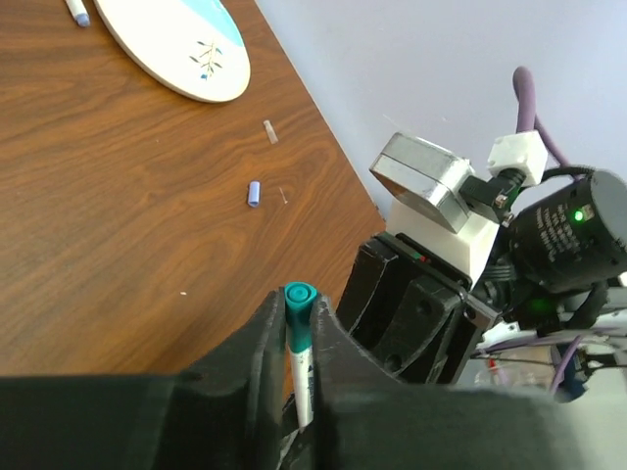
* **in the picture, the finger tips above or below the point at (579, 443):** above
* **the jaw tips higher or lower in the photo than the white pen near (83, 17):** lower
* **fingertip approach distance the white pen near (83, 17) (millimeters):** 321
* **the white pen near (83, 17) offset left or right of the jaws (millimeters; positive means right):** -216
